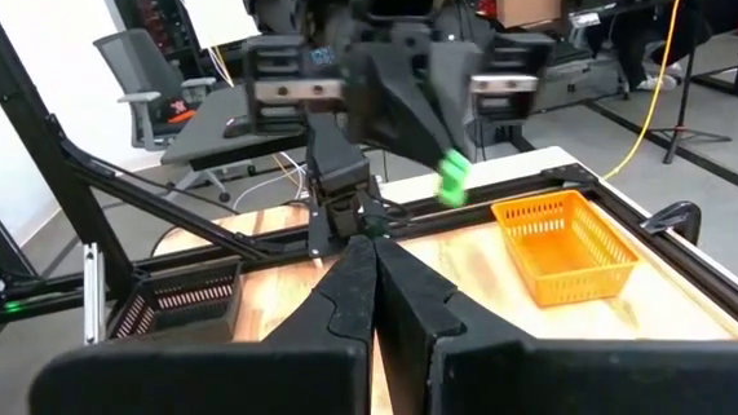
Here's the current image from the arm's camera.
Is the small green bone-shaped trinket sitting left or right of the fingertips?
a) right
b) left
a)
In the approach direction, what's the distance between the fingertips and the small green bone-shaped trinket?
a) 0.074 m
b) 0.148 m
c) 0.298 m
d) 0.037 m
a)
